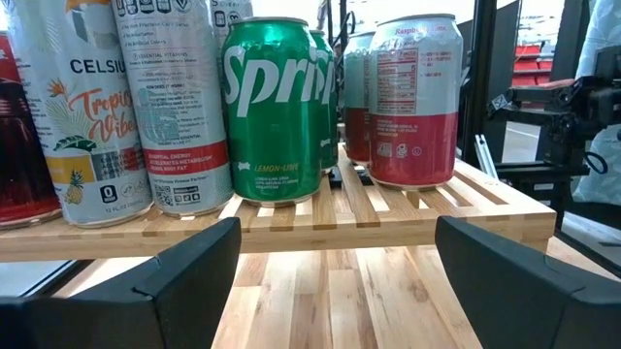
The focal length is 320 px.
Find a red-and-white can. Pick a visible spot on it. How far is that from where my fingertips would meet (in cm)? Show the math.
Where the fingertips would meet: pixel (341, 232), depth ≈ 11.0 cm
Red-and-white can: pixel (412, 97), depth ≈ 21.6 cm
Forward = object depth − fingertip depth = 21.6 − 11.0 = 10.6 cm
Right of the fingertips ≈ 5.9 cm
Down from the fingertips ≈ -7.4 cm
Distance = √(forward² + right² + down²) = √(10.6² + 5.9² + (-7.4)²) = 14.2 cm
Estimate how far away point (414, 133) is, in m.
0.222
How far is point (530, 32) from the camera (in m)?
4.360
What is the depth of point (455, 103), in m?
0.225
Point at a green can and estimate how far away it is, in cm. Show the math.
Position in the image: (277, 108)
Opposite edges: (225, 111), (319, 107)
Span in the image = √((319 − 225)² + (111 − 107)²) = 94 px
Real span ≈ 6.3 cm
Distance from the camera = focal length × real span ÷ span in the image = 320 × 6.3 ÷ 94 = 21.4 cm
